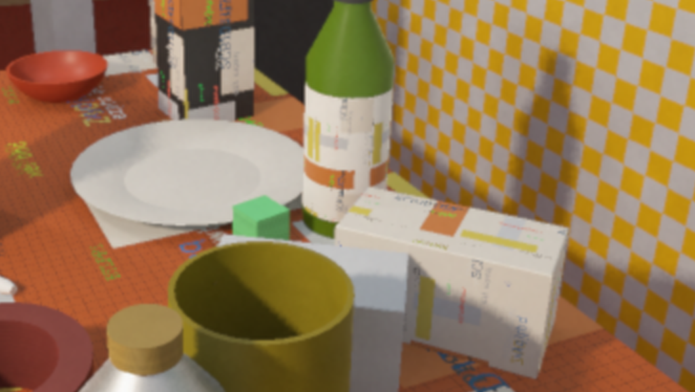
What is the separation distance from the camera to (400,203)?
608 millimetres

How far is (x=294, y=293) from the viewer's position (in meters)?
0.48

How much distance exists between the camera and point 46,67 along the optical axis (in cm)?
96.8

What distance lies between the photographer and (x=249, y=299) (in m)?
0.48

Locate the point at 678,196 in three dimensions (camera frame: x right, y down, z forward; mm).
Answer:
(280, -2, 842)

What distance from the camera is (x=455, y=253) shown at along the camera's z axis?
556mm

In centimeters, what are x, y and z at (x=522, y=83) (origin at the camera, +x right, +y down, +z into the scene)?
(17.9, -11.8, 98.8)

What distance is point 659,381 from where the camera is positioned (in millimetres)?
580

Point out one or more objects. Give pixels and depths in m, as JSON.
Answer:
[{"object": "bowl", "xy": [58, 71], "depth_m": 0.972}, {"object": "cube", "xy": [260, 218], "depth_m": 0.666}]

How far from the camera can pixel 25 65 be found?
95.1cm

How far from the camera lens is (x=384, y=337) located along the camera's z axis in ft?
1.71
